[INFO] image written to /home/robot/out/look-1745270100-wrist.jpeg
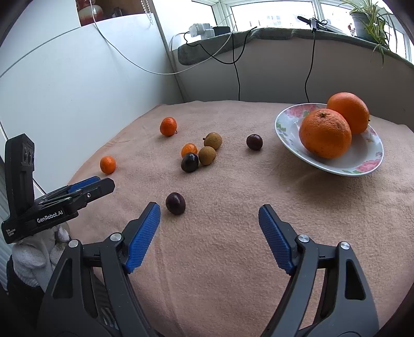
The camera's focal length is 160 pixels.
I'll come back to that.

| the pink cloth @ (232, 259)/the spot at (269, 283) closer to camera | The spot at (269, 283) |
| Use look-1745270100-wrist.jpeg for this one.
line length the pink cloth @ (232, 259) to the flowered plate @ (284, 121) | 20 centimetres |
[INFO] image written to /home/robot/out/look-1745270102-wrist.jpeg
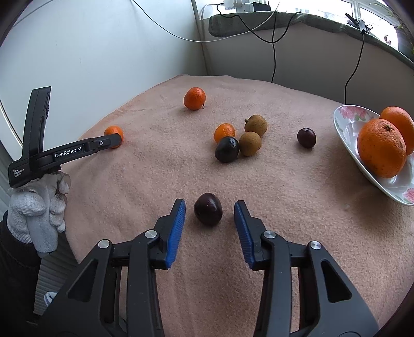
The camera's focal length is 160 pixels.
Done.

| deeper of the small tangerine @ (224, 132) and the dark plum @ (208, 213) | The small tangerine |
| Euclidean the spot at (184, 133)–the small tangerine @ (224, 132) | 7 centimetres |
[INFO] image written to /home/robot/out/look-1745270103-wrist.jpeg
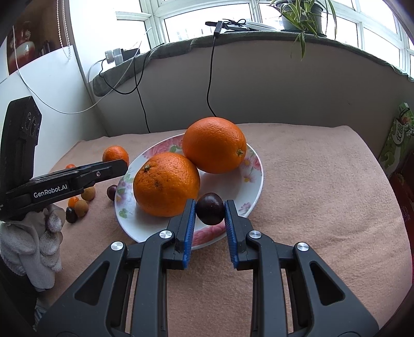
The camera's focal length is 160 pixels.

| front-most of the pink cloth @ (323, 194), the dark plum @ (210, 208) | The dark plum |
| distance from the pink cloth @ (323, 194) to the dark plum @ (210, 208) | 14 centimetres |
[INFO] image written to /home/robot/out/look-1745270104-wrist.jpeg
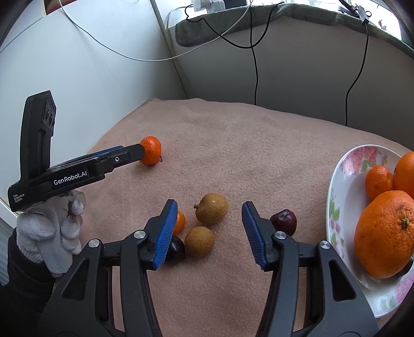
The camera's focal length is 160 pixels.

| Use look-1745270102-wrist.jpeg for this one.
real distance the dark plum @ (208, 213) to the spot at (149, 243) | 6 centimetres |
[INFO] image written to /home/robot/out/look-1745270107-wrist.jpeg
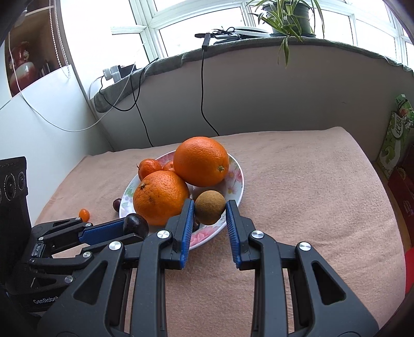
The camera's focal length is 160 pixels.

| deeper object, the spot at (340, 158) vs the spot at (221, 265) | The spot at (340, 158) |
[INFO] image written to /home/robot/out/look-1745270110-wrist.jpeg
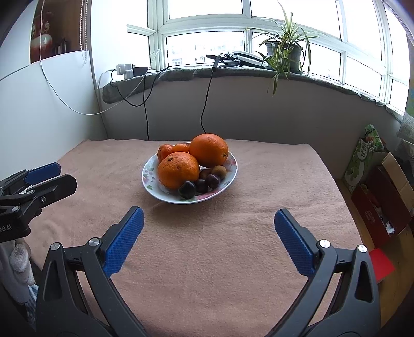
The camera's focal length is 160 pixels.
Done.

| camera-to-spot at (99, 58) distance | 49 centimetres |
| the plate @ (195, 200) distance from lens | 23 centimetres |
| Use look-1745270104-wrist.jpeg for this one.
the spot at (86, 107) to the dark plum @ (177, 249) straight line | 36 centimetres |
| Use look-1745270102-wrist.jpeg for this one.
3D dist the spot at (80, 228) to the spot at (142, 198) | 9 centimetres |
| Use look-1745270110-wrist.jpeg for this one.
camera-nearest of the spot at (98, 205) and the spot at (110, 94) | The spot at (98, 205) |
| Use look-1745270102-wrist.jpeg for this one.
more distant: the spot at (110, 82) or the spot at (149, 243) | The spot at (110, 82) |
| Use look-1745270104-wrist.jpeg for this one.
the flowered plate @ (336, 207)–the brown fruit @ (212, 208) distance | 11 centimetres |
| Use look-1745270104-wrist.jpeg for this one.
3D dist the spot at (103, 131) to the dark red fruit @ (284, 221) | 41 centimetres |
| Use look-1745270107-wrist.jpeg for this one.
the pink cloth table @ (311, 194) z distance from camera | 17 centimetres |
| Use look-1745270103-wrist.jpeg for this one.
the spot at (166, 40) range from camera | 91 centimetres |
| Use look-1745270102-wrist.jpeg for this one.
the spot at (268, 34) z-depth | 32 centimetres |
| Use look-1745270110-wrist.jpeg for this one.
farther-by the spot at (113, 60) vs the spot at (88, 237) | 39 centimetres |
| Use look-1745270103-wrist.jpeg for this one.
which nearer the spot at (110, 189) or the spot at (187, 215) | The spot at (187, 215) |
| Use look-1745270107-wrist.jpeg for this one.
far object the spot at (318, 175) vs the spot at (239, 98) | The spot at (239, 98) |
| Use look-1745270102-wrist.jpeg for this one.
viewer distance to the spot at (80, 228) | 13 centimetres |
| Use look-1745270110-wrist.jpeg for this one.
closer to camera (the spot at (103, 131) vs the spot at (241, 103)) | The spot at (241, 103) |
